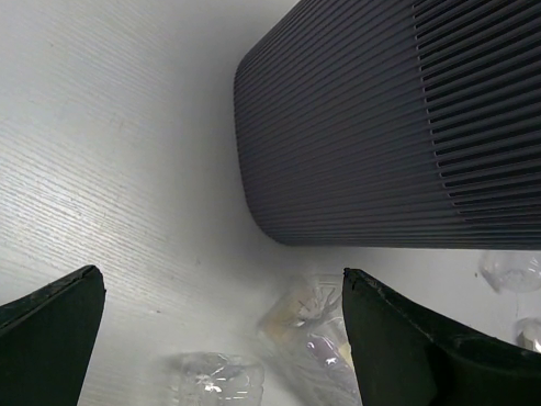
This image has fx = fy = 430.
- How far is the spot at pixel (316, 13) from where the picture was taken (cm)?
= 29.3
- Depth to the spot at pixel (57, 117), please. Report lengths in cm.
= 30.5
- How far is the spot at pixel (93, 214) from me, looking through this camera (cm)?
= 31.0
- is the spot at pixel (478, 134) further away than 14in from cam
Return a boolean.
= False
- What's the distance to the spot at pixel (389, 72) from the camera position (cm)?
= 24.0
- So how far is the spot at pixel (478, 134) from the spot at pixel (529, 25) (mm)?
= 46
